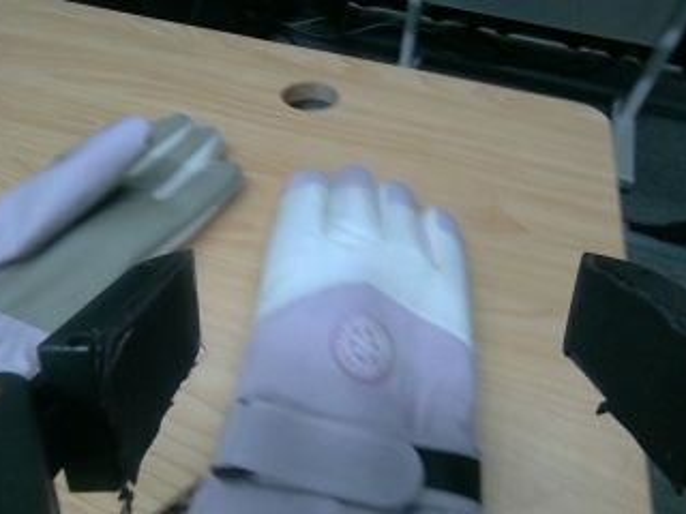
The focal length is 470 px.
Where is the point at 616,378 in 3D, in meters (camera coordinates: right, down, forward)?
(0.047, 0.021, 0.080)

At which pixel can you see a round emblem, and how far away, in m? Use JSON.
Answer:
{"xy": [361, 345], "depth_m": 0.196}

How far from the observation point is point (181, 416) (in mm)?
210

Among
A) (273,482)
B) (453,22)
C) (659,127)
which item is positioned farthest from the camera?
(453,22)

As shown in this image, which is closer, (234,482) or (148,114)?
(234,482)

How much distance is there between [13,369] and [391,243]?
6.87 inches

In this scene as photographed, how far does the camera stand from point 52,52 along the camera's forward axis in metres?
0.431

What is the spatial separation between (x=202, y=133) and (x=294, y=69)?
0.150m

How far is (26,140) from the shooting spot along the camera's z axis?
0.340 metres

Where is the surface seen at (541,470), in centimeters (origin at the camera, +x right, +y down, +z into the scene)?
(8.6, 9.3, 20.4)

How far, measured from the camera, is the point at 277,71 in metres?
0.431

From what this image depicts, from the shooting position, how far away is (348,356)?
19.2 cm

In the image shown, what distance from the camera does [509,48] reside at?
1868 mm

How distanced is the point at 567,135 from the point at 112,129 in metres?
0.338

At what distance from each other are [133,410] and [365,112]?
358mm

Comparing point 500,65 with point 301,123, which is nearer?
point 301,123

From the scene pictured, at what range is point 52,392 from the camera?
61mm

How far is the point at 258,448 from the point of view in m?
0.167
